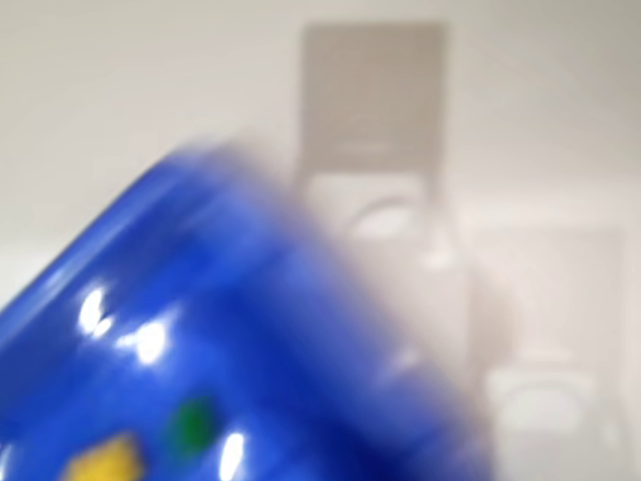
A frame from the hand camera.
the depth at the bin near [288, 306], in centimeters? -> 18.8cm
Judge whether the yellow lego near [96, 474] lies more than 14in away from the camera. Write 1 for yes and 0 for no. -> 0
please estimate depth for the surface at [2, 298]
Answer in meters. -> 0.189m
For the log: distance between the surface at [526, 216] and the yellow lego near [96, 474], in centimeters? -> 18.2cm
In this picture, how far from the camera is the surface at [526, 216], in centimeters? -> 19.3cm
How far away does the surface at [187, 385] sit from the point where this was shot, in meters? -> 0.184m
